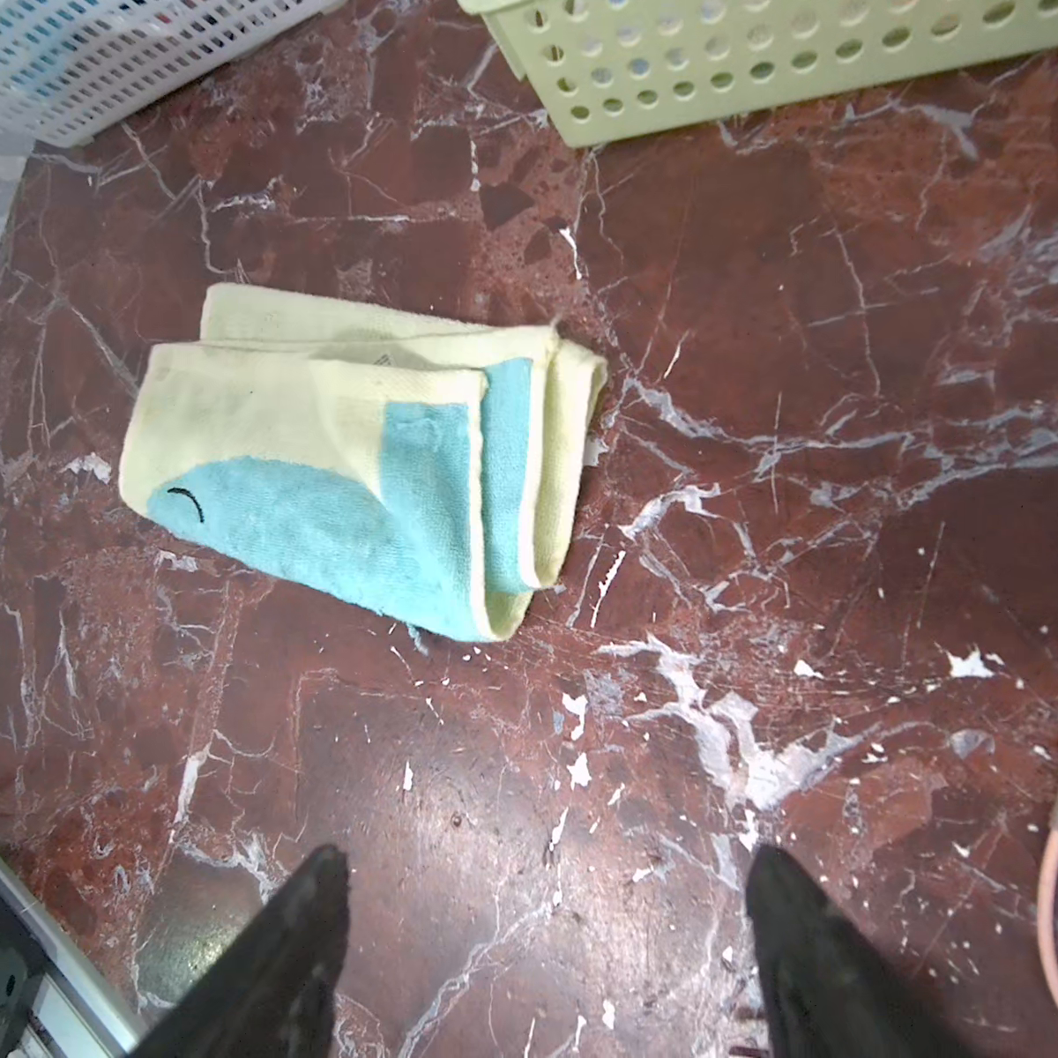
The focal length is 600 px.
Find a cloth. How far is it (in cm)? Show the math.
Pixel: (360, 446)
Opposite edges: (326, 591), (386, 309)
Apparent size = sqrt((386 - 326)**2 + (591 - 309)**2) = 288 px
Actual size ~ 13.8 cm
Distance from the camera = focal length * actual size / apparent size = 600 * 13.8 / 288 = 28.8 cm
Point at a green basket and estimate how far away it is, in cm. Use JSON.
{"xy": [629, 68], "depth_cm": 23.4}
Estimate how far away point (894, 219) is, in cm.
22.5
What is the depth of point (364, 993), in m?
0.266
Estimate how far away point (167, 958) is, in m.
0.312
